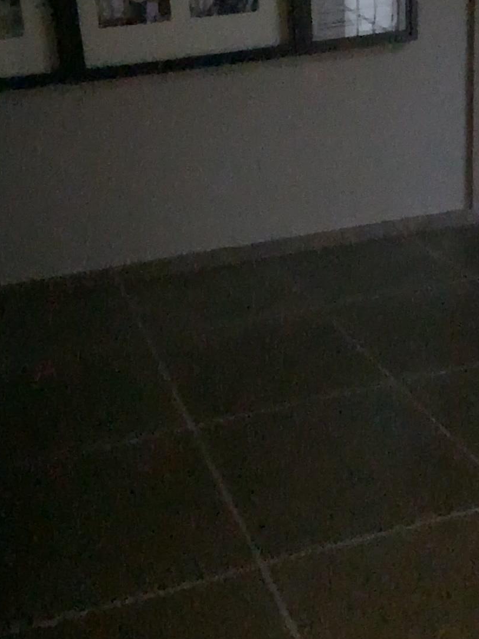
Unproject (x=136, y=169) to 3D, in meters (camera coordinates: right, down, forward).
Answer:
(-0.44, -0.64, 3.94)

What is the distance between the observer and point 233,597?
7.01 feet

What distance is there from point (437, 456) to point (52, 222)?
6.63ft

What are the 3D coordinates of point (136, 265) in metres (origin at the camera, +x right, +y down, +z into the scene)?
(-0.45, -0.23, 4.09)

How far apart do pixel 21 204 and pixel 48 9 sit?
79cm

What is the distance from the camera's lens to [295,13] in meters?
3.90

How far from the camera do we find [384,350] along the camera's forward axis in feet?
10.7

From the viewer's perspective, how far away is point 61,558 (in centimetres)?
233

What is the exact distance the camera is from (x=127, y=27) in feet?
12.1

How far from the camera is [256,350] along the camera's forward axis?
3336mm

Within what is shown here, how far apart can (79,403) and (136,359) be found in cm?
34

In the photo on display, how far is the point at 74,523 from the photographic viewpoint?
246 centimetres

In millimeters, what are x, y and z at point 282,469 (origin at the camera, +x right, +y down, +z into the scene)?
(118, 411, 2609)

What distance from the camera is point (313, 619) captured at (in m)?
2.05

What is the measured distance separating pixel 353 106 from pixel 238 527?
232 cm

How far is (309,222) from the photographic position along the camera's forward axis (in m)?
4.24
